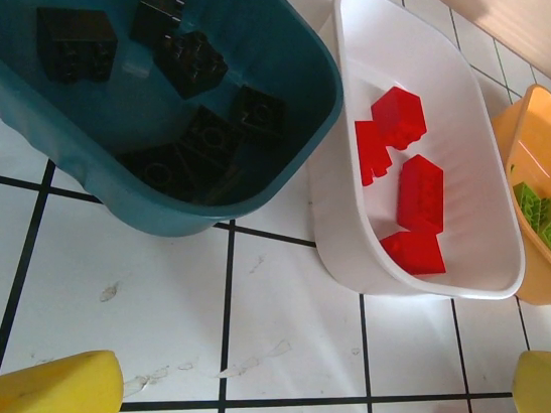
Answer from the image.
**Question:** Which lateral direction should the end effector move to get clear of the red lego at 398,114?
**Answer:** Left.

**Question:** Is the teal tub at 270,46 positioned on the right or on the left of the red lego at 398,114, as seen in the image?
**Answer:** Left.

**Question:** In the image, should the red lego at 398,114 move up or down to reach the teal tub at 270,46?
**Answer:** Up.

**Question:** Given the white tub at 383,46, is the teal tub at 270,46 left or right of it in the image?
**Answer:** Left.

**Question:** If the white tub at 383,46 were slid to the red lego at 398,114, which way would it move in the image, down or up?
**Answer:** Down.

